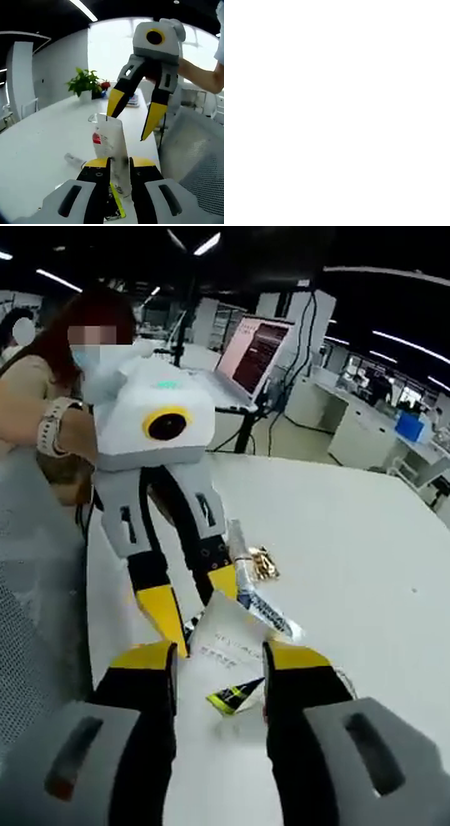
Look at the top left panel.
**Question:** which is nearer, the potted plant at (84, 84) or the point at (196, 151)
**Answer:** the point at (196, 151)

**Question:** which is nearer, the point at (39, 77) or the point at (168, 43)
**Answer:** the point at (168, 43)

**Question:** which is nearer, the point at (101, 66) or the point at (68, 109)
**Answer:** the point at (68, 109)

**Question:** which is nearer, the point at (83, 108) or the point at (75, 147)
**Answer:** the point at (75, 147)

